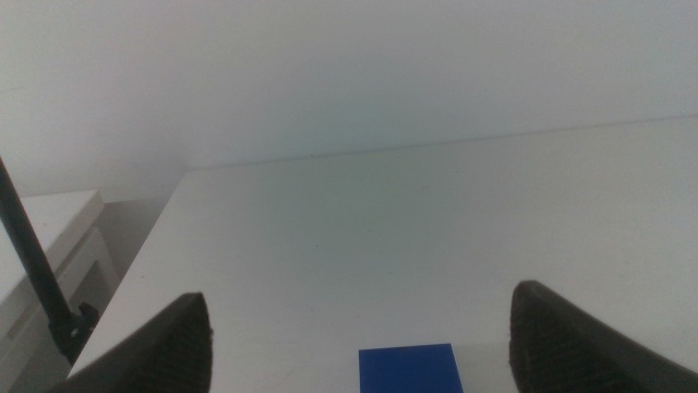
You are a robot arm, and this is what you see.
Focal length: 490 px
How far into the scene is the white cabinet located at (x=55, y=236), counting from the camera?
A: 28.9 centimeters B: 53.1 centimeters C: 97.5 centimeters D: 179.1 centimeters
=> B
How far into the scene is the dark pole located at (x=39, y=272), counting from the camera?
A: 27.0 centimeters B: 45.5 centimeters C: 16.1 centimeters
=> B
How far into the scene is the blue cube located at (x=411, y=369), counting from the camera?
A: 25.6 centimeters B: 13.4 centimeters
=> A
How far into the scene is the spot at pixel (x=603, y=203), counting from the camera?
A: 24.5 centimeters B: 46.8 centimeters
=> B
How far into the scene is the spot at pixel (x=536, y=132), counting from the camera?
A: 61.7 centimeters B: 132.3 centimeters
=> A
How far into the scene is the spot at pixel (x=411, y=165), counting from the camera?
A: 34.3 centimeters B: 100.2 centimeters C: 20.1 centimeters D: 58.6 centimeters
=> D
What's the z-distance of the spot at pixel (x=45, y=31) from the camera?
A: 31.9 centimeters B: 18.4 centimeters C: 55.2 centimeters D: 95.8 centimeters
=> C
